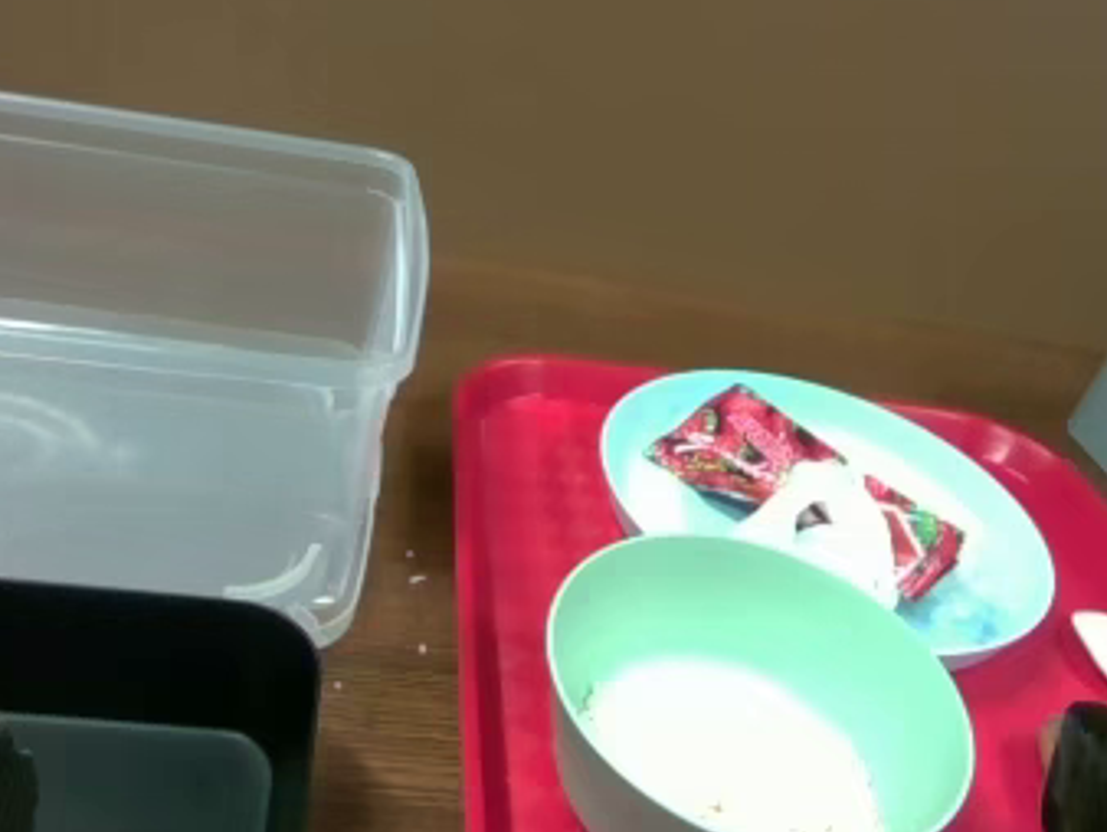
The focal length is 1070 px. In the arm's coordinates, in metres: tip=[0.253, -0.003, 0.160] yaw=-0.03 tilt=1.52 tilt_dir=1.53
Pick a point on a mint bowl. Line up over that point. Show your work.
Mint bowl: pixel (761, 725)
Where the gripper would land: below the picture
Offset right in the picture ≈ 0.105 m
Offset up in the picture ≈ 0.172 m
Picture right, in the arm's axes = (cos(yaw), sin(yaw)) = (cos(-0.03), sin(-0.03)) = (1.000, -0.030)
Picture up, in the arm's axes = (-sin(yaw), cos(yaw)) = (0.030, 1.000)
Move = offset right * picture right + offset up * picture up = 0.105 * (1.000, -0.030) + 0.172 * (0.030, 1.000) = (0.110, 0.169) m
Target = tip + move = (0.253, -0.003) + (0.110, 0.169) = (0.363, 0.166) m
Distance to move = sqrt(0.110^2 + 0.169^2) = 0.202 m
Lined up before moving (within 0.02 m)? 0.202 >= 0.02, so no
